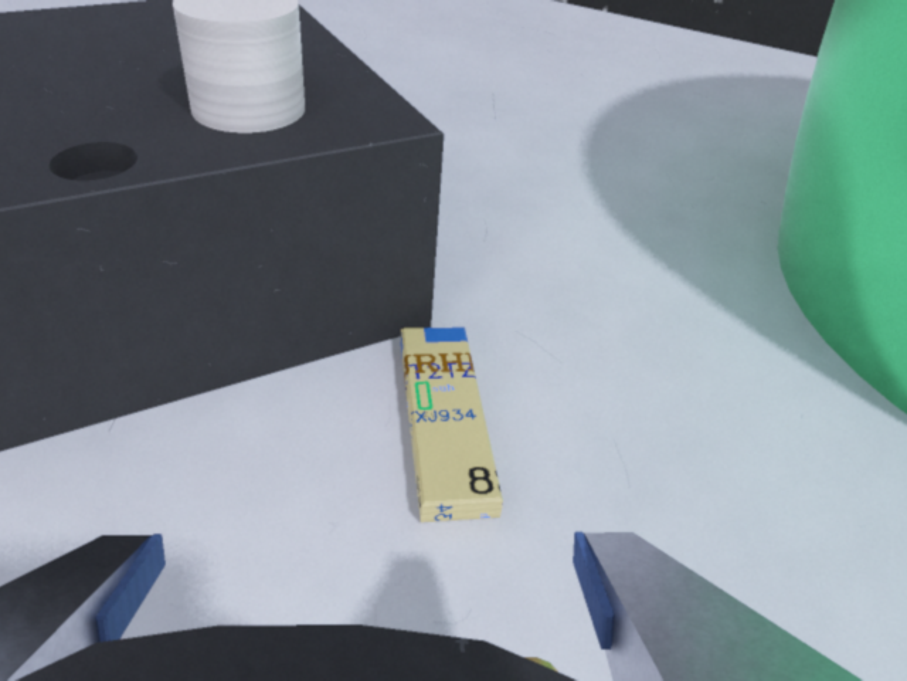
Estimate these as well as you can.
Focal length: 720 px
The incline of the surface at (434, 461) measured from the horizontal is 0°.
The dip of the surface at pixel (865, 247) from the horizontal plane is 82°.
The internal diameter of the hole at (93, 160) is 20 mm.
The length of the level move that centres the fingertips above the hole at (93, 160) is 123 mm.
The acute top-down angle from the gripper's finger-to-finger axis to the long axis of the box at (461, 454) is 84°.
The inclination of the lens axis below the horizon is 41°.
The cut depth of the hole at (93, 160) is 8 mm.
